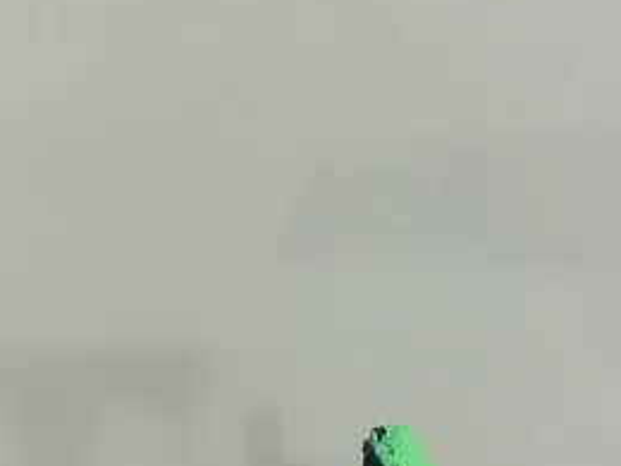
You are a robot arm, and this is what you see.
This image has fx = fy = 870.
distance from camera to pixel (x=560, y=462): 26.5 cm
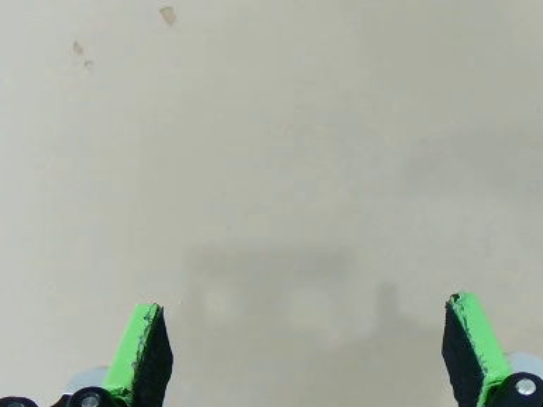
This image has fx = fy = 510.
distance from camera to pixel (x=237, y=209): 26.7 cm
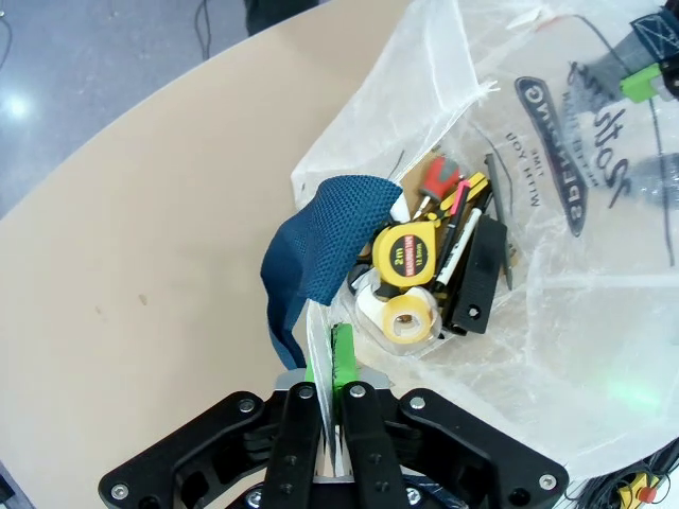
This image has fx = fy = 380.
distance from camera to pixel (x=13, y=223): 35.2 cm
